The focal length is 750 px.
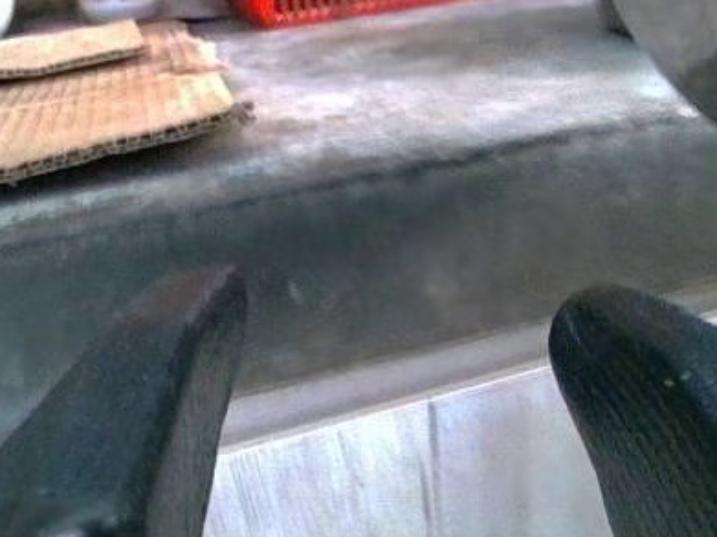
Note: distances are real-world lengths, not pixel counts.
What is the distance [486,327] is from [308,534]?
0.348 feet

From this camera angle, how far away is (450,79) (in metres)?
0.336

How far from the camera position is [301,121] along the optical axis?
297 millimetres

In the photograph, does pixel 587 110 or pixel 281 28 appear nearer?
pixel 587 110

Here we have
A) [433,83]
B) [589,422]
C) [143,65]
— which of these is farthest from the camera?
[143,65]

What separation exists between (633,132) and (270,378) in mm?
153

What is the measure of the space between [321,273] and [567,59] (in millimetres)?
175

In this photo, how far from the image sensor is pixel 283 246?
0.792 ft

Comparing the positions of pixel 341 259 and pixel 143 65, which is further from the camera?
pixel 143 65

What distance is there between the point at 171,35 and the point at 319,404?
34.7cm

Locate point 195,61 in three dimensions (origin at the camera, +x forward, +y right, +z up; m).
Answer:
(0.389, -0.086, 0.110)

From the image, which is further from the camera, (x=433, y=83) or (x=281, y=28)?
(x=281, y=28)

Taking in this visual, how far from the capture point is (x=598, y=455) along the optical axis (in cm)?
9.4

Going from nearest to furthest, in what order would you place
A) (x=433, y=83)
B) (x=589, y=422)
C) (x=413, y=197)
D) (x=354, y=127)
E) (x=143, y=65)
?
(x=589, y=422) < (x=413, y=197) < (x=354, y=127) < (x=433, y=83) < (x=143, y=65)

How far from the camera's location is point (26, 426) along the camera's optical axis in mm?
65

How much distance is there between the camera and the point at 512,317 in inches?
10.97

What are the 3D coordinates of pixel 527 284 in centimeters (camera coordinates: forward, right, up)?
(27.4, 6.1, -0.6)

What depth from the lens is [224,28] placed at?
0.569 m

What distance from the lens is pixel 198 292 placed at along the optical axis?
0.284ft

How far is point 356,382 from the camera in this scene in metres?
0.272

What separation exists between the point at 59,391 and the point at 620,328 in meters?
0.061

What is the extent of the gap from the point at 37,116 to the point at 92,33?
19.5 cm

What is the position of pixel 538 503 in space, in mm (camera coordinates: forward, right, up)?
(323, 76, -99)
